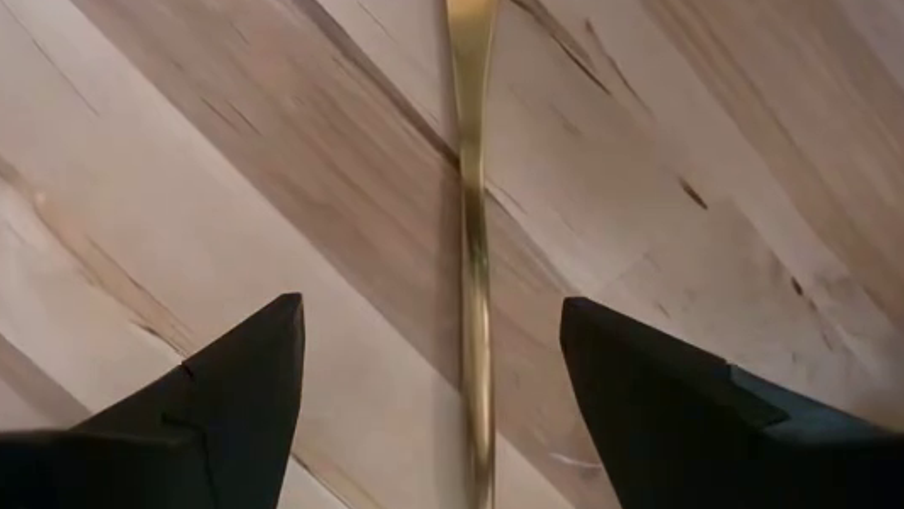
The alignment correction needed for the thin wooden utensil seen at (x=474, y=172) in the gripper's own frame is 0.9 cm right and 1.9 cm up.
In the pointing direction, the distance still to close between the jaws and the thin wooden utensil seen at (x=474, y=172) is 3.6 cm.
